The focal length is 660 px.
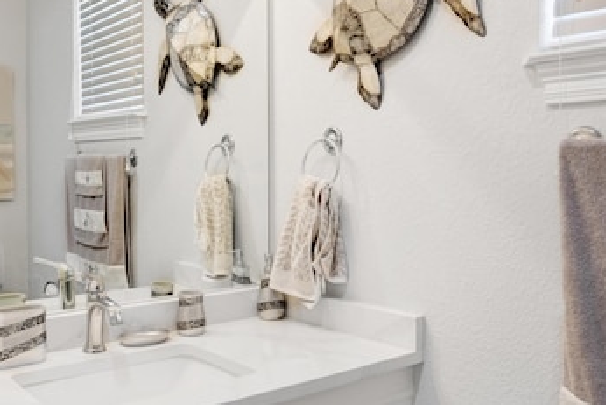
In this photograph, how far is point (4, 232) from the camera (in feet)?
5.00

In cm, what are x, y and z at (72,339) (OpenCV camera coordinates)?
(-56, 33, 159)

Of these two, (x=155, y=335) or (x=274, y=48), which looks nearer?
(x=155, y=335)

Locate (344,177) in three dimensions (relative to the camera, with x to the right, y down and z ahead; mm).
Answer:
(107, -67, 1783)

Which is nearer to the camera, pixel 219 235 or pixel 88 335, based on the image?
pixel 88 335

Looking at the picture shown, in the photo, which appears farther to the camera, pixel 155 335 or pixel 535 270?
pixel 155 335

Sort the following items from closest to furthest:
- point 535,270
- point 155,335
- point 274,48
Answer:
point 535,270
point 155,335
point 274,48

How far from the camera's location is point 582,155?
1244mm

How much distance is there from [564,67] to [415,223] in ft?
1.62

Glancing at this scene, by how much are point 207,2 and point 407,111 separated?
695 mm

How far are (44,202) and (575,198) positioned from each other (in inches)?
46.2

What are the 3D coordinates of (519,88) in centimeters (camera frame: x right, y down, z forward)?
(45, -24, 141)

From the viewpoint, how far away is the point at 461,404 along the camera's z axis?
156cm

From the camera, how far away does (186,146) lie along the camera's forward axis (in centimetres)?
187

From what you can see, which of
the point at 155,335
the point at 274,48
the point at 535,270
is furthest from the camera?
the point at 274,48

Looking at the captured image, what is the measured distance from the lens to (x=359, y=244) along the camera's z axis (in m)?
1.75

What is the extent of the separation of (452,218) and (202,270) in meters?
0.74

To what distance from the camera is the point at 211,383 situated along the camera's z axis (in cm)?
150

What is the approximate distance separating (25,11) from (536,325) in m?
1.34

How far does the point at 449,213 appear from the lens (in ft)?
5.08

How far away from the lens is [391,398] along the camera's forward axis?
1.61m

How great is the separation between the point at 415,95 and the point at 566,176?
0.45 metres

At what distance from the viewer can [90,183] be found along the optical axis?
64.9 inches
